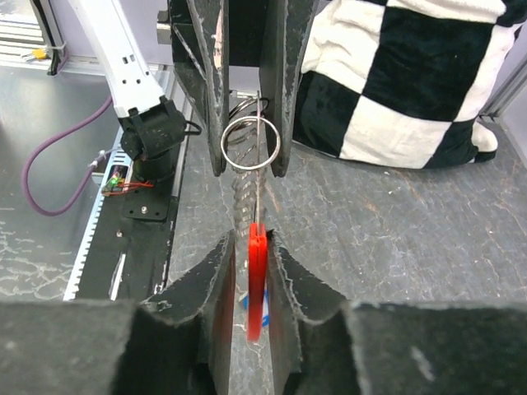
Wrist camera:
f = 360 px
How much left-right adjustment before the fingers are lined up with the red tag at (257, 232)? For the red tag at (257, 232): 0.003 m to the right.
distance from camera to the red tag at (257, 232)? Depth: 0.133 m.
